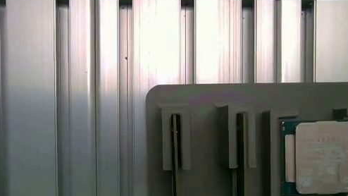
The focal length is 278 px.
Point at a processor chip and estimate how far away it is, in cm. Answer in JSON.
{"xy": [325, 158], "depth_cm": 16.2}
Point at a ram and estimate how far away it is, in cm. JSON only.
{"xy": [176, 172], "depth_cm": 15.0}
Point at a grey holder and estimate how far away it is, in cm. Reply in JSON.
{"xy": [208, 102], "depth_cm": 17.3}
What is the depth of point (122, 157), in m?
0.180
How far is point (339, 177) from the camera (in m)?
0.162
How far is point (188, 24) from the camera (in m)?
0.180
